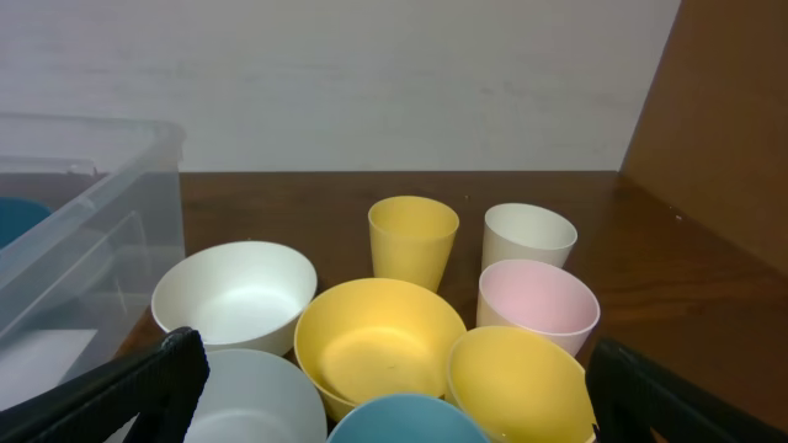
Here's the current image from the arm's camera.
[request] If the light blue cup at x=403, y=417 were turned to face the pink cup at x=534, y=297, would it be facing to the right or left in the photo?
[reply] right
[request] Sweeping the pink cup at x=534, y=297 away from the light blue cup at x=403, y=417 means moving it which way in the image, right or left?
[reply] right
